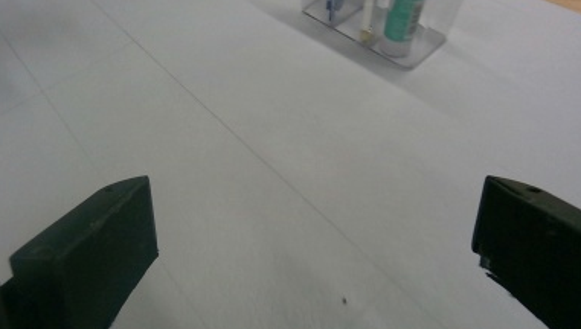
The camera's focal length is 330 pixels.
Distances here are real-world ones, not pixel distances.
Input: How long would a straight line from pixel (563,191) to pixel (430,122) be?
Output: I get 3.6 inches.
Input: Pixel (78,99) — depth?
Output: It's roughly 10.9 inches from the lens.
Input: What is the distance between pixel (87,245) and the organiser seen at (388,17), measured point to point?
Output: Looks like 10.0 inches.
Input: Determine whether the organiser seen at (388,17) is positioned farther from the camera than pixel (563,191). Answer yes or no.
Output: yes
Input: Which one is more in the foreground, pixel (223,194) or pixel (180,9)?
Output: Pixel (223,194), by the look of it.
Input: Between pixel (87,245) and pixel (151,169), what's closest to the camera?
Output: The nearer one is pixel (87,245).
